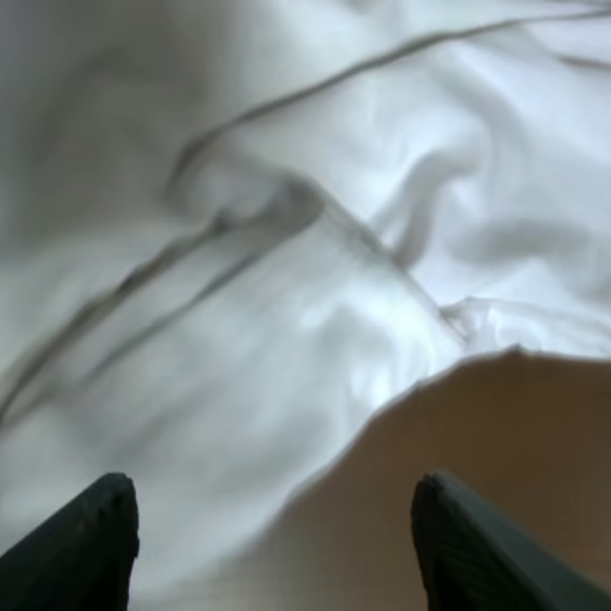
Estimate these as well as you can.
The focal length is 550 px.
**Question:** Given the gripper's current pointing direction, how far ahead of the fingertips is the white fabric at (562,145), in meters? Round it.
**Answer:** Around 0.19 m to go.

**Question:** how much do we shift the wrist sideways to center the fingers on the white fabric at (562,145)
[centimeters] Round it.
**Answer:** Probably 13 cm to the right.

